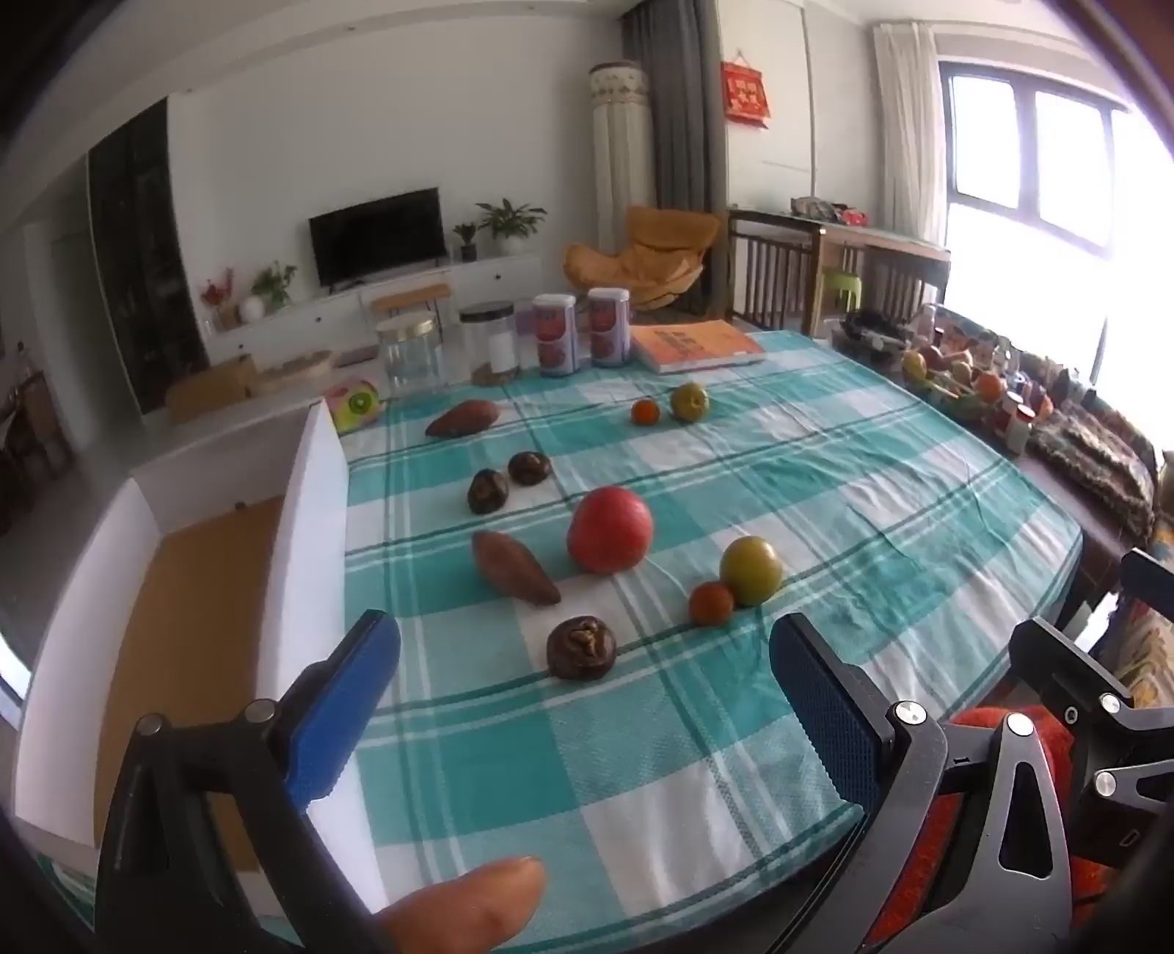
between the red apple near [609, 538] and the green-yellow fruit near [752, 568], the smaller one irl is the green-yellow fruit.
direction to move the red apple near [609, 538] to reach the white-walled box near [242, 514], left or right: left
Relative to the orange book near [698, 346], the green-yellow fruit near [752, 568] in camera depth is closer.
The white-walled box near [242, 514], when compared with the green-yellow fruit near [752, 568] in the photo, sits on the left.
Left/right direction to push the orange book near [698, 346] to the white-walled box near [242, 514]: left.
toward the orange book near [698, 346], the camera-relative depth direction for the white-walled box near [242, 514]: farther
